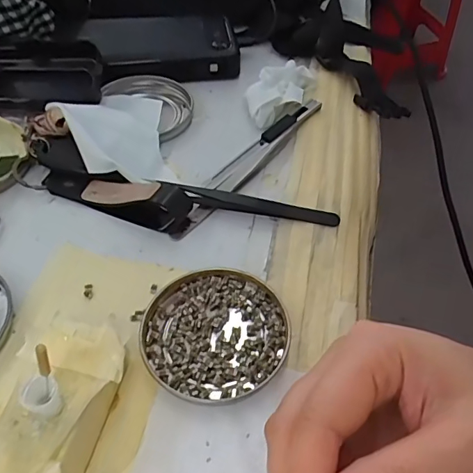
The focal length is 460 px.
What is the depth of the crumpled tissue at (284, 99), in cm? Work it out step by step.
Edge pixels: (249, 113), (313, 73)
Physical size ≈ 6.3 cm
Size in the image = sqrt((313 - 249)^2 + (113 - 73)^2) = 75 px
Depth = focal length * physical size / size in the image = 460 * 6.3 / 75 = 38.6 cm
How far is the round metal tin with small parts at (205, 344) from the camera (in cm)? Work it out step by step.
Edge pixels: (139, 336), (290, 336)
Physical size ≈ 8.4 cm
Size in the image = 290 - 139 = 151 px
Depth = focal length * physical size / size in the image = 460 * 8.4 / 151 = 25.6 cm
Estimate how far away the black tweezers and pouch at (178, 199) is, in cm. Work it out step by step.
Edge pixels: (37, 138), (337, 226)
Physical size ≈ 20.7 cm
Size in the image = sqrt((337 - 37)^2 + (226 - 138)^2) = 313 px
Depth = focal length * physical size / size in the image = 460 * 20.7 / 313 = 30.4 cm
